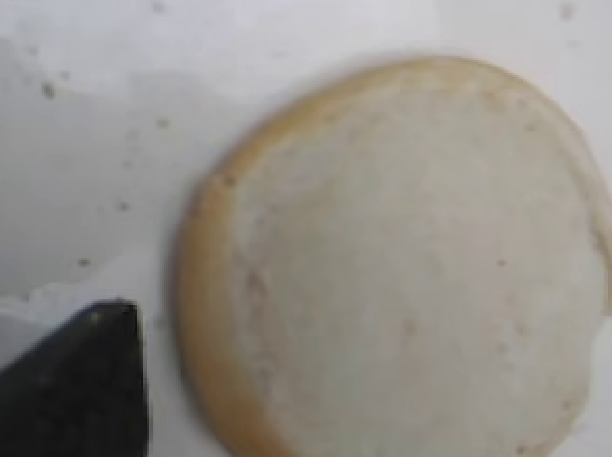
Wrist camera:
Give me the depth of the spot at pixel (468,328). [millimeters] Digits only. 191
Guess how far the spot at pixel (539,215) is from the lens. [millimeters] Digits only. 197
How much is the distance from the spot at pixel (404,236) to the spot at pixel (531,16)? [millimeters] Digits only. 53
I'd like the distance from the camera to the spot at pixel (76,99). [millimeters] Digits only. 162
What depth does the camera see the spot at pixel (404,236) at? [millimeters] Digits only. 180
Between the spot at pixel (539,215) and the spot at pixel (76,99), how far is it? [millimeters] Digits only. 96
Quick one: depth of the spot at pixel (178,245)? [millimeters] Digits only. 175
